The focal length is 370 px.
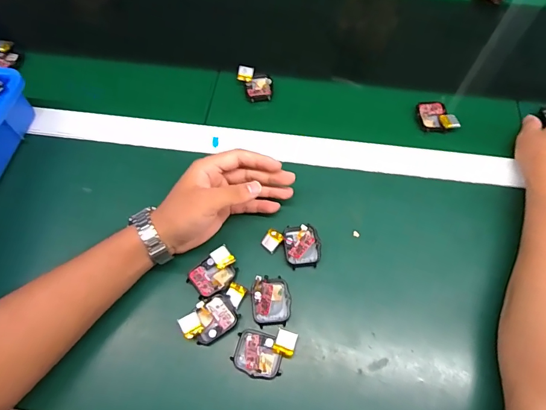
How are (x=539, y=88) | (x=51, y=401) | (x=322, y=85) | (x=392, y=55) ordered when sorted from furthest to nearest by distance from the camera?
(x=392, y=55) > (x=539, y=88) > (x=322, y=85) > (x=51, y=401)

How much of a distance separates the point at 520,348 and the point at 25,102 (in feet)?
1.955

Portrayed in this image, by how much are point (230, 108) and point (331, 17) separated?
2.423ft

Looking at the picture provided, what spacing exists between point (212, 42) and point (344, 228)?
36.78 inches

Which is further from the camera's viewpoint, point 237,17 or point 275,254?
point 237,17

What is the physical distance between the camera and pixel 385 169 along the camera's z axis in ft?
1.489

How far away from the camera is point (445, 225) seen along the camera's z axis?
408mm

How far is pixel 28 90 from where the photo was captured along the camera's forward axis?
508 millimetres

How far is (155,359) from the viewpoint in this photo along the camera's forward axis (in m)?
0.355

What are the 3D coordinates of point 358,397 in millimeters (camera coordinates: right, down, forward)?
(79, 177, 345)

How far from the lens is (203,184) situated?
364 millimetres

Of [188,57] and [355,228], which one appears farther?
[188,57]

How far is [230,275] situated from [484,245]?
266 mm

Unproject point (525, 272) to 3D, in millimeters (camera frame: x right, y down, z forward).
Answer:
(242, 64, 358)

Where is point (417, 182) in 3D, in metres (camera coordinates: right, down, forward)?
(0.169, -0.027, 0.438)

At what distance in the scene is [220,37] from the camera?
44.60 inches

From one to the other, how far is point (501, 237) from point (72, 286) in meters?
0.422

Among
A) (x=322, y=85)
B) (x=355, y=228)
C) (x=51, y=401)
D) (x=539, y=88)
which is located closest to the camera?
(x=51, y=401)

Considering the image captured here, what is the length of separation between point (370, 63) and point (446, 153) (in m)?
0.737

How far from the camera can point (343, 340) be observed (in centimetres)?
36.7

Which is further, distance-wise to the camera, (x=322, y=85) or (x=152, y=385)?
(x=322, y=85)

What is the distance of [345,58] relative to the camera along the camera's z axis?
112.3cm

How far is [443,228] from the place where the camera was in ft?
1.333
